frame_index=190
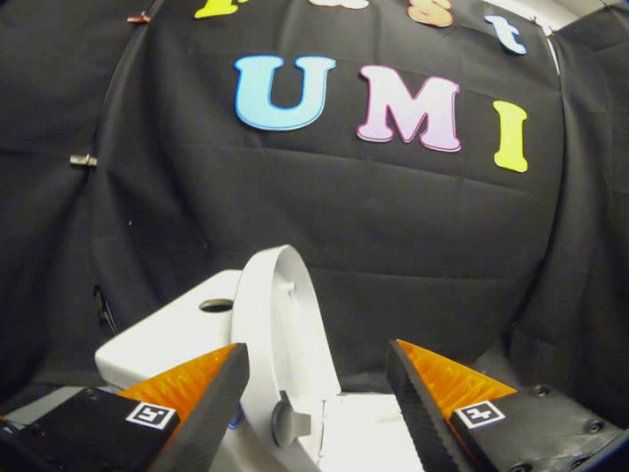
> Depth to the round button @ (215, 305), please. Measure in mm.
It's 330 mm away.
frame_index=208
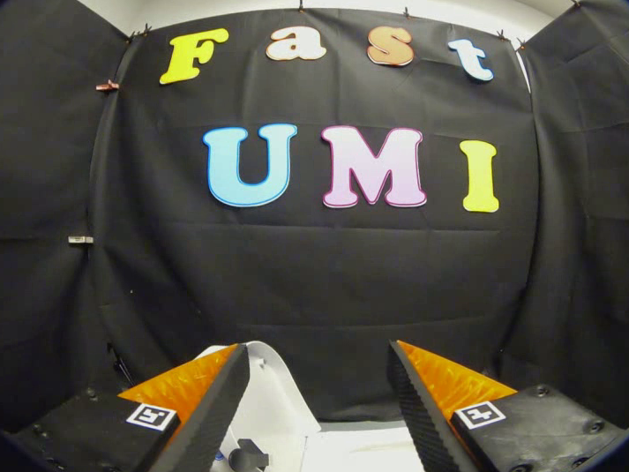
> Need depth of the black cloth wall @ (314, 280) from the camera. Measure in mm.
908 mm or so.
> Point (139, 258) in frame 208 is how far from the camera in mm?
Maybe 892 mm.
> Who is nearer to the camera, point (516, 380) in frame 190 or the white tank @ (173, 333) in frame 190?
I'd say the white tank @ (173, 333) in frame 190.
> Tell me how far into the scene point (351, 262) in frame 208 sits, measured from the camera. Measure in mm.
909 mm.
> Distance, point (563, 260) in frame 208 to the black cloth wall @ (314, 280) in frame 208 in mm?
About 971 mm, straight-line.
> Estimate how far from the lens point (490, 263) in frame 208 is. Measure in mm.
Looks like 934 mm.
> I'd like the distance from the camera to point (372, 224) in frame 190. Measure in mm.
I'd estimate 846 mm.
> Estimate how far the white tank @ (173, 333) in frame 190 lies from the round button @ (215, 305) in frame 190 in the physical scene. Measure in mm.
approx 87 mm
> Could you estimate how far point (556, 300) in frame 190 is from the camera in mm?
Point (556, 300) in frame 190 sits about 832 mm away.
